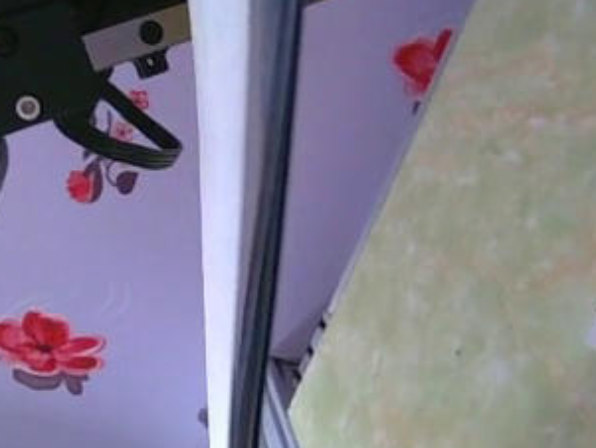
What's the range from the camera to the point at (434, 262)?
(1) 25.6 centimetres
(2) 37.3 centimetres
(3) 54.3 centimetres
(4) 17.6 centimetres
(3)

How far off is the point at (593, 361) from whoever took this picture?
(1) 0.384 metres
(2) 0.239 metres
(1)

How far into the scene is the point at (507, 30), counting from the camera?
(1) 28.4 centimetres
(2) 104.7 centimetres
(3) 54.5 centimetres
(3)

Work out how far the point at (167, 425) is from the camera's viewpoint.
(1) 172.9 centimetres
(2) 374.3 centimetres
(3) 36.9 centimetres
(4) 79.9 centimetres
(4)

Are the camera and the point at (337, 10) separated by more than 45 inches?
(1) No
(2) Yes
(1)

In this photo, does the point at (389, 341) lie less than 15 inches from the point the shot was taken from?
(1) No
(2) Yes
(1)

